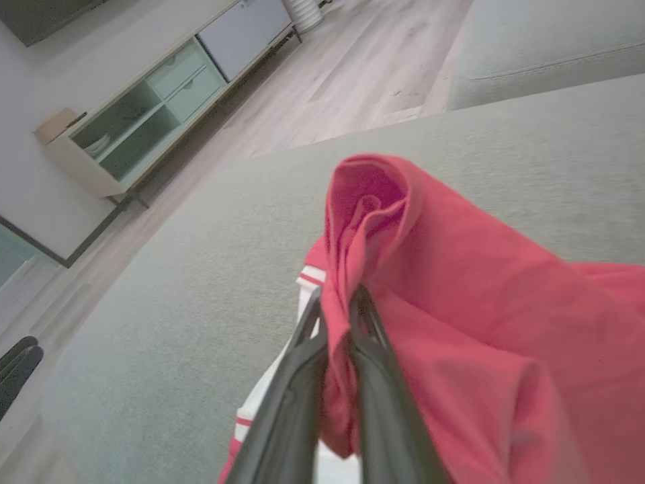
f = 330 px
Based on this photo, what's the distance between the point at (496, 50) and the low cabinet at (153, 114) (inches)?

About 80.9 inches apart.

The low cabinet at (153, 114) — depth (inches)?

80.0 inches or so.

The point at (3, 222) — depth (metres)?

Maybe 1.689 metres.

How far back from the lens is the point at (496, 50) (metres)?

About 0.463 metres from the camera.

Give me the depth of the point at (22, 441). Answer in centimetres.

I'd estimate 115.8 centimetres.

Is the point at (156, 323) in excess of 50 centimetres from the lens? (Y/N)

N

